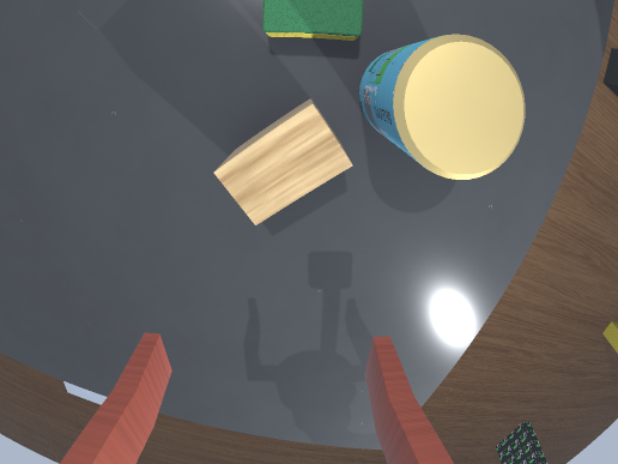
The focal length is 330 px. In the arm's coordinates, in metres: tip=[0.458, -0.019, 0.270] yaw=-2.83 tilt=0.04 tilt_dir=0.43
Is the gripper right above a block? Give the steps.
Block: pixel (283, 162)
Spot straight below the gripper: (287, 198)
Gap right in the picture ≈ 0.001 m
Gap up in the picture ≈ 0.048 m
Picture right, in the arm's axes = (cos(yaw), sin(yaw)) = (cos(-2.83), sin(-2.83)) = (-0.952, -0.307)
Picture up, in the arm's axes = (-sin(yaw), cos(yaw)) = (0.307, -0.952)
Move = gap right × picture right + gap up × picture up = 0.001 × (-0.952, -0.307) + 0.048 × (0.307, -0.952) = (0.014, -0.046) m
New position = tip + move = (0.458, -0.019) + (0.014, -0.046) = (0.472, -0.065) m
Distance to move = √(0.014² + (-0.046)²) = 0.048 m
Lined up (within 0.02 m)? 0.048 ≥ 0.02, so no
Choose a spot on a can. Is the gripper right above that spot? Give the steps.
Can: pixel (447, 104)
Spot straight below the gripper: (287, 198)
Gap right in the picture ≈ 0.080 m
Gap up in the picture ≈ 0.091 m
Picture right, in the arm's axes = (cos(yaw), sin(yaw)) = (cos(-2.83), sin(-2.83)) = (-0.952, -0.307)
Picture up, in the arm's axes = (-sin(yaw), cos(yaw)) = (0.307, -0.952)
Move = gap right × picture right + gap up × picture up = 0.080 × (-0.952, -0.307) + 0.091 × (0.307, -0.952) = (-0.048, -0.111) m
New position = tip + move = (0.458, -0.019) + (-0.048, -0.111) = (0.410, -0.130) m
Distance to move = √((-0.048)² + (-0.111)²) = 0.121 m
Lined up (within 0.02 m)? 0.121 ≥ 0.02, so no
